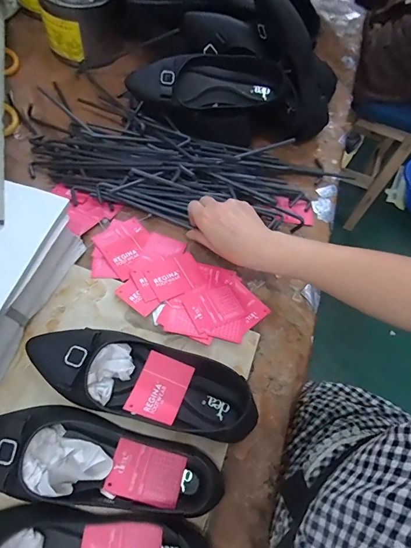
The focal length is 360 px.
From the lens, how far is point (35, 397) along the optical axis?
0.39 metres

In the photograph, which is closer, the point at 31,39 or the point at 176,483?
the point at 176,483

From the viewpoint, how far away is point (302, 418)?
1.575ft

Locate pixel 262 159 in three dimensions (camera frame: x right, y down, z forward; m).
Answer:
(0.095, -0.189, 0.593)

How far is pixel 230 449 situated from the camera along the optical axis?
0.40 m

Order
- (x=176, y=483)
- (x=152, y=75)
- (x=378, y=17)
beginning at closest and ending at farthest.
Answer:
(x=176, y=483) < (x=152, y=75) < (x=378, y=17)

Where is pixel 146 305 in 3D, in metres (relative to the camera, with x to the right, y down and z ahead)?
(-0.074, 0.040, 0.456)

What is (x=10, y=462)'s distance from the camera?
0.33 meters

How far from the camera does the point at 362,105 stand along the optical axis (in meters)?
1.03

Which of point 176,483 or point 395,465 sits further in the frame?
point 176,483

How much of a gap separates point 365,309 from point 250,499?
239mm

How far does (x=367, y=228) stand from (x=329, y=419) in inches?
47.07

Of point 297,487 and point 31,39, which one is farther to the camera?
point 31,39

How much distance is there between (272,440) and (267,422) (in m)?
0.02

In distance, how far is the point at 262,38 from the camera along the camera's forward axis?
0.55 m

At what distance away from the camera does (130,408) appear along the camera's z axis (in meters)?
0.38

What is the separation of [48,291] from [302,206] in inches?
15.93

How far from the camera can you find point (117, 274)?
476 mm

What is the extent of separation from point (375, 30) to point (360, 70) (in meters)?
0.09

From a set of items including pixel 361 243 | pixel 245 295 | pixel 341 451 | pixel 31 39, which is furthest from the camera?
pixel 361 243

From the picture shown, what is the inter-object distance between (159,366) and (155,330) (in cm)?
4.8

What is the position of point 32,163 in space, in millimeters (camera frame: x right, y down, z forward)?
(-274, -175, 571)

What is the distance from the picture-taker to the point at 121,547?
1.103ft
